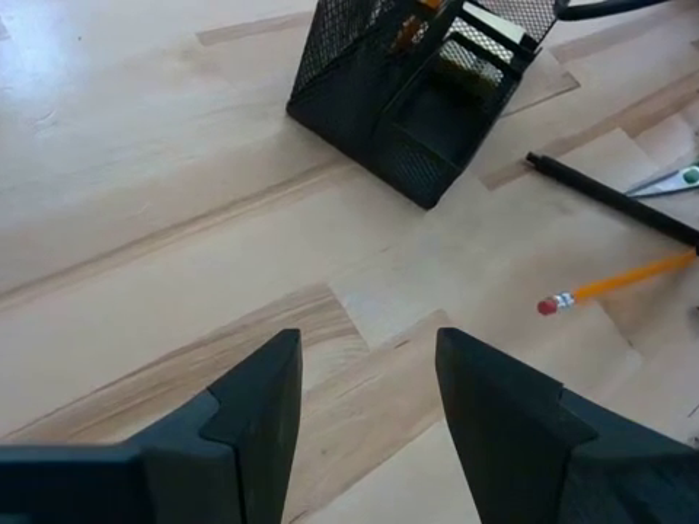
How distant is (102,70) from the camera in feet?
0.834

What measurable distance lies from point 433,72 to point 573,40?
16.9 cm

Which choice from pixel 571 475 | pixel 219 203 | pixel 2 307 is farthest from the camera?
pixel 219 203

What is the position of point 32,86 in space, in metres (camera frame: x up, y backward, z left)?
(0.092, -0.237, 0.165)

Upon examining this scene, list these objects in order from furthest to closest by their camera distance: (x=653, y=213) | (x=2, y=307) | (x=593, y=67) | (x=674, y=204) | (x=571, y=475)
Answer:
(x=593, y=67) → (x=674, y=204) → (x=653, y=213) → (x=2, y=307) → (x=571, y=475)

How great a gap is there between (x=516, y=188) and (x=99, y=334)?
25.3 cm

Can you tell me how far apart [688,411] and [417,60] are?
0.809 feet

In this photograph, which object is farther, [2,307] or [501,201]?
[501,201]

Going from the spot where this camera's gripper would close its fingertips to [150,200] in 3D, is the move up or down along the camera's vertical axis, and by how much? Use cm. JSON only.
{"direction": "up", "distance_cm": 5.1}

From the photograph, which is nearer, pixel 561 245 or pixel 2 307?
pixel 2 307

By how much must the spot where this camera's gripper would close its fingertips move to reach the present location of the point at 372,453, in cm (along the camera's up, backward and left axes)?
(-6.4, -9.6, -0.5)

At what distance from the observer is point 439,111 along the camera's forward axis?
1.031 feet

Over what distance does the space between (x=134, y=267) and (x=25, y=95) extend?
0.373 feet

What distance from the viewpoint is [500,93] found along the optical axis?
0.316 m

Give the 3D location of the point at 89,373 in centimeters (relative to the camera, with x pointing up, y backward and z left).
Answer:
(-4.6, -18.6, 10.6)

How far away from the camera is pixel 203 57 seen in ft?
0.919

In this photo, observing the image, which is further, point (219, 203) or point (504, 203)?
point (504, 203)

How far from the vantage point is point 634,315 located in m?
0.287

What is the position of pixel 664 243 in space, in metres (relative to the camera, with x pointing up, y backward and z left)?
(0.012, -0.326, -0.212)

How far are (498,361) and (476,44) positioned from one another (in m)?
0.266

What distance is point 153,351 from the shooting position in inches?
7.76

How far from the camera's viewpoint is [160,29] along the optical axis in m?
0.280

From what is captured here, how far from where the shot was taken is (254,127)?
0.267m

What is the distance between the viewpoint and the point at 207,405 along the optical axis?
0.222 feet

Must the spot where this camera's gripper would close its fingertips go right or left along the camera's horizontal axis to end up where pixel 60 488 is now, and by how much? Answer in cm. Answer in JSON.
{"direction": "left", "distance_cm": 2.7}

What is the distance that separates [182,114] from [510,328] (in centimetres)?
21.4

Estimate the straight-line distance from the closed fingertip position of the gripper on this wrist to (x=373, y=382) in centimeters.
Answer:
11.7
